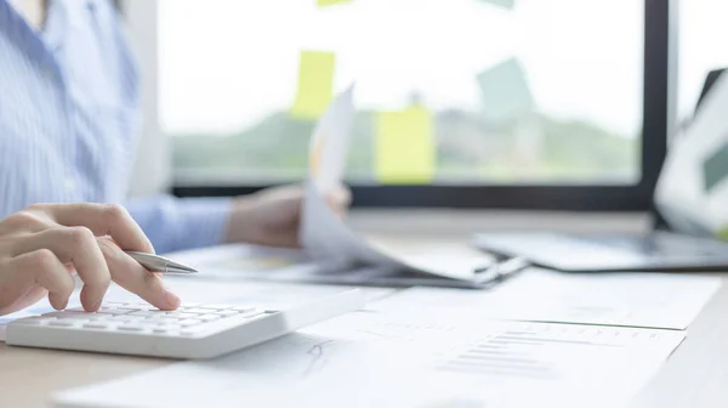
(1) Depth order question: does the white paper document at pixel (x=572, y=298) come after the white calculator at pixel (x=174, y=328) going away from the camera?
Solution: yep
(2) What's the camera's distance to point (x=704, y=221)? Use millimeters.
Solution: 1173 millimeters
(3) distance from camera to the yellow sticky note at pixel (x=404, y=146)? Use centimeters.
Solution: 151.4 centimeters
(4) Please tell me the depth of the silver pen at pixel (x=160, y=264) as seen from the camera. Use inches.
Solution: 29.5 inches
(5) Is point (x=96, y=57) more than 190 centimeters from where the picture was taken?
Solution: nope
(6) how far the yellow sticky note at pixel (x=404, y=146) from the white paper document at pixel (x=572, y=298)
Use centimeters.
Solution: 66.2 centimeters
